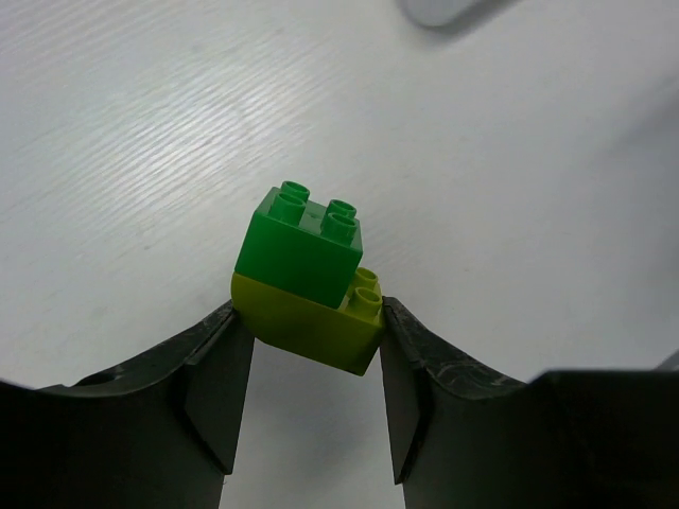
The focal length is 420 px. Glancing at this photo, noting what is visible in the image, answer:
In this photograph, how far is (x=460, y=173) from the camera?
229 millimetres

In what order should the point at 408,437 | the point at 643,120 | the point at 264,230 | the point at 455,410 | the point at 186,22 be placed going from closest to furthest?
the point at 455,410, the point at 408,437, the point at 264,230, the point at 186,22, the point at 643,120

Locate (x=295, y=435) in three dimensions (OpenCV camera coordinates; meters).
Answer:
(-0.020, 0.097, 0.227)

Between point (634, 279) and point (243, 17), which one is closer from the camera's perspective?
point (243, 17)

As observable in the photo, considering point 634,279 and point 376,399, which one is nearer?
point 376,399

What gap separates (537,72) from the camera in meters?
0.232

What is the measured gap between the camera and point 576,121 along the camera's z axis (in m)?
0.240

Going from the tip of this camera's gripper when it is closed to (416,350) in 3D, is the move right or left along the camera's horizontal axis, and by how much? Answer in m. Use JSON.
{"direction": "right", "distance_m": 0.024}

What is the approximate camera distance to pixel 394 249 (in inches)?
8.91

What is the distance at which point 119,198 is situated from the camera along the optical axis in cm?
19.6

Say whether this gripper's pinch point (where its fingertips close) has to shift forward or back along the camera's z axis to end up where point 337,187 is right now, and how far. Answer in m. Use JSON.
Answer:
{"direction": "forward", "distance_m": 0.067}

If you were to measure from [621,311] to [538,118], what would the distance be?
133mm

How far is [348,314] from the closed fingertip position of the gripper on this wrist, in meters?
0.032

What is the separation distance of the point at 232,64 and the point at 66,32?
7.3cm

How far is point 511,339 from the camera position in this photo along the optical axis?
0.247 metres

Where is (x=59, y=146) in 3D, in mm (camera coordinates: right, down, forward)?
(-124, -51, 189)

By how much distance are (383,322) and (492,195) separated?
0.478 ft

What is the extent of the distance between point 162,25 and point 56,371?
172 mm

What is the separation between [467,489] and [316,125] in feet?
0.604

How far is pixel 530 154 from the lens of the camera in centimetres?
23.7

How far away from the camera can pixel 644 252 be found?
260mm

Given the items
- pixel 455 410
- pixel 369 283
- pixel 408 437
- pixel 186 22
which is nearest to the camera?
pixel 455 410

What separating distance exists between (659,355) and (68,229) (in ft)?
1.168

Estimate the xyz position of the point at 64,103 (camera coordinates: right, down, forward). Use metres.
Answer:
(-0.122, -0.071, 0.187)

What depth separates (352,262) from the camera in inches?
4.43

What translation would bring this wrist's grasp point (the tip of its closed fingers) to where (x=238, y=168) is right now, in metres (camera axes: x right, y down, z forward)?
(-0.041, -0.061, 0.056)

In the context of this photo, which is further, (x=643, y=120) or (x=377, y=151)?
(x=643, y=120)
